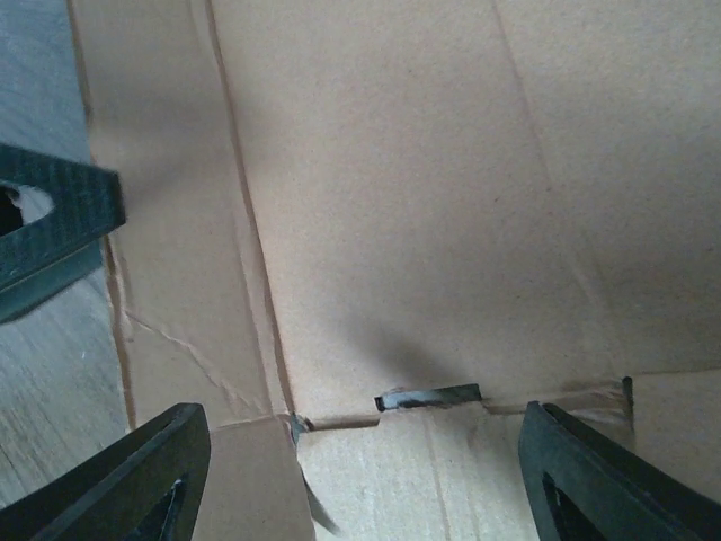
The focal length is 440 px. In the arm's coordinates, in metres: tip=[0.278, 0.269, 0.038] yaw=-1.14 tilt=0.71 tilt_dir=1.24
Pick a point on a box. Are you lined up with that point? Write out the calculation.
Box: pixel (386, 196)
Spot straight below the gripper: (412, 404)
Gap right in the picture ≈ -0.007 m
Gap up in the picture ≈ 0.055 m
Picture right, in the arm's axes = (cos(yaw), sin(yaw)) = (cos(-1.14), sin(-1.14)) = (0.418, -0.909)
Picture up, in the arm's axes = (-sin(yaw), cos(yaw)) = (0.909, 0.418)
Move = gap right · picture right + gap up · picture up = -0.007 · (0.418, -0.909) + 0.055 · (0.909, 0.418) = (0.047, 0.029) m
Target = tip + move = (0.278, 0.269) + (0.047, 0.029) = (0.325, 0.298) m
Distance to move = √(0.047² + 0.029²) = 0.055 m
Lined up (within 0.02 m)? 0.055 ≥ 0.02, so no
